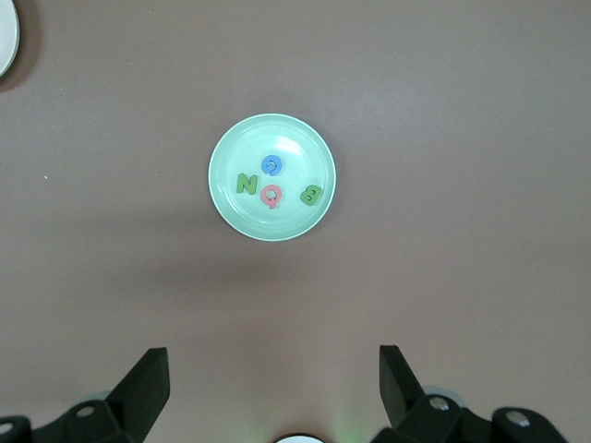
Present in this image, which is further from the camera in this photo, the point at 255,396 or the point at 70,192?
the point at 255,396

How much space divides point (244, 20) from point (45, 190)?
1.391ft

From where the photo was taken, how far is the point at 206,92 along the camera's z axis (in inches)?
21.92

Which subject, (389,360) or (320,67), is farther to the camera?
(320,67)

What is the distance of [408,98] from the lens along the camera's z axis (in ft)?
1.82

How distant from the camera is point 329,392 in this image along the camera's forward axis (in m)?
0.65

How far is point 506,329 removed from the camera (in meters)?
0.63

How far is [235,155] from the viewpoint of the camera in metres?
0.57

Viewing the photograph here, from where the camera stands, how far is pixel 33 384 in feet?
2.15

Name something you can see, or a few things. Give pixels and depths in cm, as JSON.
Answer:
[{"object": "plate", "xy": [230, 209], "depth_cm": 57.6}, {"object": "table", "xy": [272, 370], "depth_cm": 64.6}]

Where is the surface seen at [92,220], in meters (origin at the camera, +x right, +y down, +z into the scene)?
(-0.344, -0.005, 0.596)

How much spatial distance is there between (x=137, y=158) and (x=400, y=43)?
1.478 feet

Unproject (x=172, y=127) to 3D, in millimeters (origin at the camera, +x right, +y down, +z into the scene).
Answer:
(-199, -152, 567)

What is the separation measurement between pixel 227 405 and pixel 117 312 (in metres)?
0.26

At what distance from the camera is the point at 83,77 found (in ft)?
1.82

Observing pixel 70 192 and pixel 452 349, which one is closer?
pixel 70 192

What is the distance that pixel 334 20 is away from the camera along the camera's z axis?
1.757ft

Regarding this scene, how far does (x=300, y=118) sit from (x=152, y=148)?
0.793 feet
